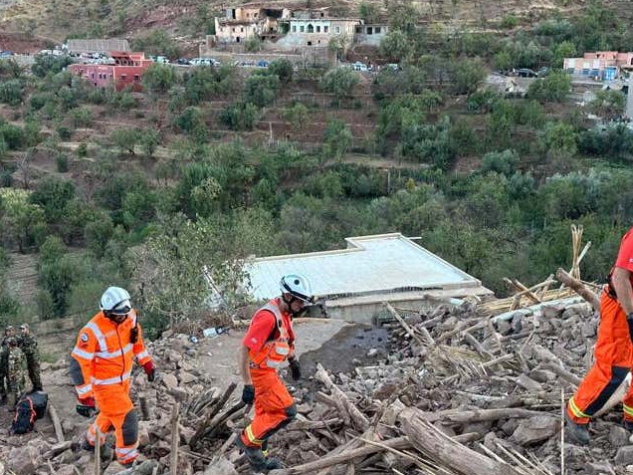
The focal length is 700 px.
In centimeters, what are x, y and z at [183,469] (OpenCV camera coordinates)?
(-98, 172, 521)

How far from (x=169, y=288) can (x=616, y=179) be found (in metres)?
20.3

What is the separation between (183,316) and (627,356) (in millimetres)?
10082

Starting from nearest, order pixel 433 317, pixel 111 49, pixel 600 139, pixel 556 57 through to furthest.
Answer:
1. pixel 433 317
2. pixel 600 139
3. pixel 556 57
4. pixel 111 49

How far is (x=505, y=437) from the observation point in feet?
16.6

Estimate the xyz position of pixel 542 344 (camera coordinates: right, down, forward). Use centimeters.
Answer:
(275, 129, 848)

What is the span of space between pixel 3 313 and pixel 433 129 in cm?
2299

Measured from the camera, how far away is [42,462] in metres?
5.75

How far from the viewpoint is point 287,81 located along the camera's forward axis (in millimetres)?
43375

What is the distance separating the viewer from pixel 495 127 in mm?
35488

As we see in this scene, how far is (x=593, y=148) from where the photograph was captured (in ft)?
115

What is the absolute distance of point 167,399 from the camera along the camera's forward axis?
8206 mm

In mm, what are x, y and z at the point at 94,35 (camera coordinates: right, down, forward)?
(-18628, -16933, 58670)

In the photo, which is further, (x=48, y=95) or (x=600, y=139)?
(x=48, y=95)

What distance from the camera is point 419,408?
5977 millimetres

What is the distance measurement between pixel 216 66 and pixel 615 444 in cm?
4210

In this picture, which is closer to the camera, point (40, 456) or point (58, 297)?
point (40, 456)

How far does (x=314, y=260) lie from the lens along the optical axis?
18.0m

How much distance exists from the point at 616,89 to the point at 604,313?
37.0 m

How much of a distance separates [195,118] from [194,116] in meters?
0.18

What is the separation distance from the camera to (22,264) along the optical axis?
1172 inches

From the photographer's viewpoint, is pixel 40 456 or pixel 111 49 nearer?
pixel 40 456

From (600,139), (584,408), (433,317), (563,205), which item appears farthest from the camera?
(600,139)
